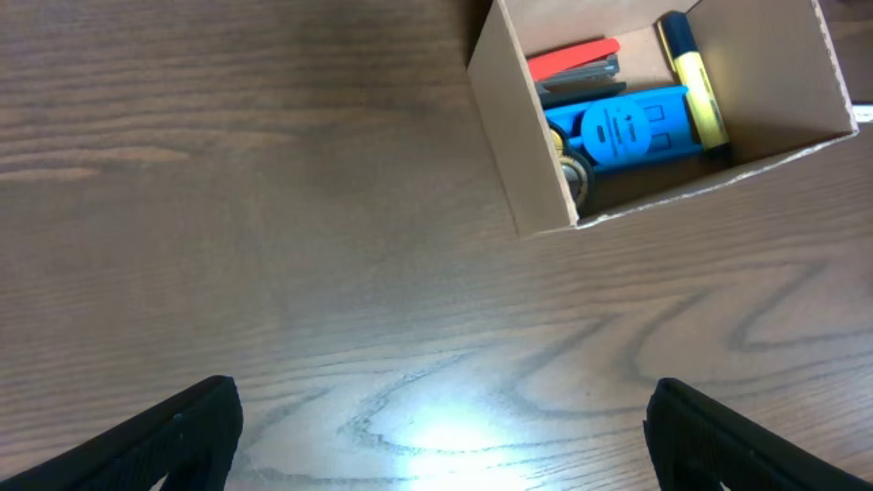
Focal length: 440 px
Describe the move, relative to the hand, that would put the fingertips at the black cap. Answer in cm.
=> 18.1 right, 7.8 up and 31.0 forward
